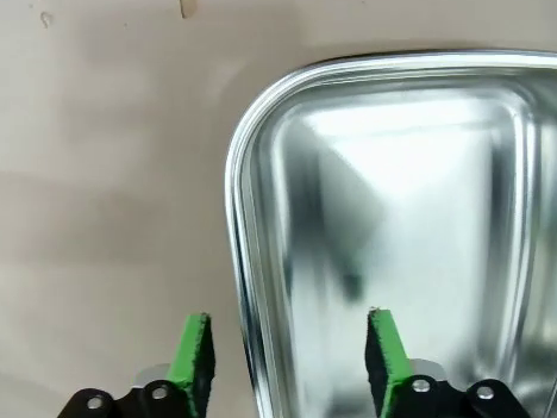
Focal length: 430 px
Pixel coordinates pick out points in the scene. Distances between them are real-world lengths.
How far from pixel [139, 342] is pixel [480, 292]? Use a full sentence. The Euclidean distance from pixel [480, 292] to pixel [139, 342] measures 15.1cm.
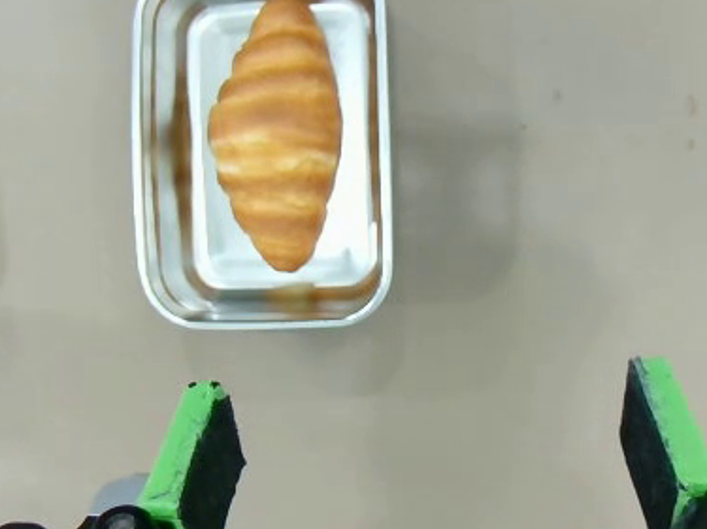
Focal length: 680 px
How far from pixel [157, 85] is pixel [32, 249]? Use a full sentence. The Euclidean distance from pixel [32, 249] to pixel [157, 85] measures 13.2cm.
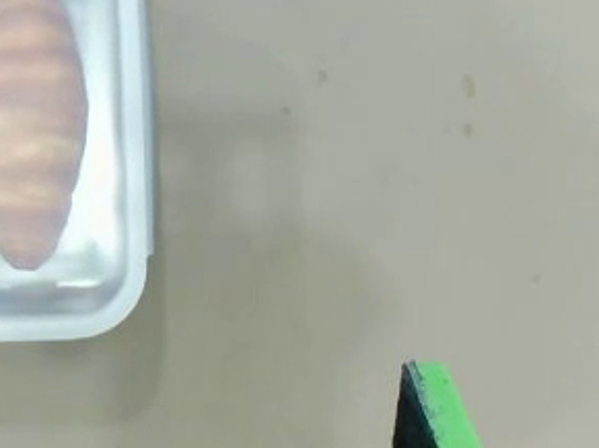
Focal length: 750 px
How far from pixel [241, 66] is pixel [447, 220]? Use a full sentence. The Euclidean distance from pixel [447, 220] to pixel [241, 66] measures 13.3cm.
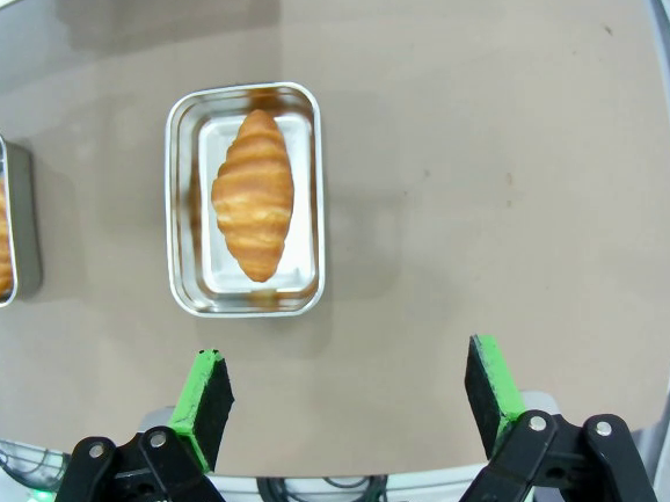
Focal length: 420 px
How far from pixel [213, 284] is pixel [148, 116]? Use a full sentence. The Euclidean distance from pixel [148, 116] to pixel [213, 284] measures 17.6cm.
